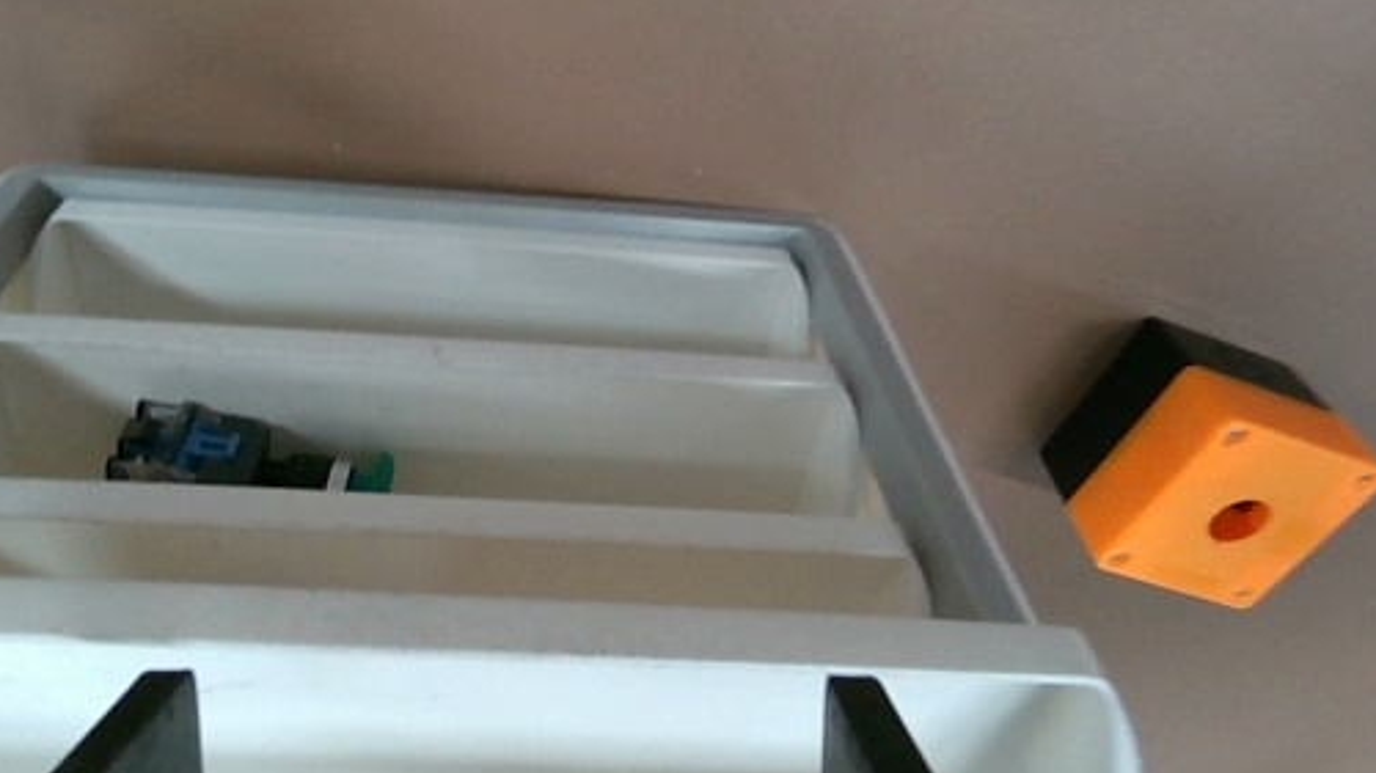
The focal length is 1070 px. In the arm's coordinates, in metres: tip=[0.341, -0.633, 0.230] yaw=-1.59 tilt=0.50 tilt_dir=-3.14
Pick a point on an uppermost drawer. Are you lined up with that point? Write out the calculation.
Uppermost drawer: at (436, 763)
Spot straight below the gripper: (514, 643)
Gap right in the image ≈ -0.015 m
Gap up in the image ≈ -0.030 m
Image right, in the arm's axes = (cos(yaw), sin(yaw)) = (cos(-1.59), sin(-1.59)) = (-0.019, -1.000)
Image up, in the arm's axes = (-sin(yaw), cos(yaw)) = (1.000, -0.019)
Move = gap right · image right + gap up · image up = -0.015 · (-0.019, -1.000) + (-0.030) · (1.000, -0.019) = (-0.030, 0.016) m
New position = tip + move = (0.341, -0.633) + (-0.030, 0.016) = (0.311, -0.617) m
Distance to move = √((-0.030)² + 0.016²) = 0.034 m
Lined up (within 0.02 m)? 0.034 ≥ 0.02, so no
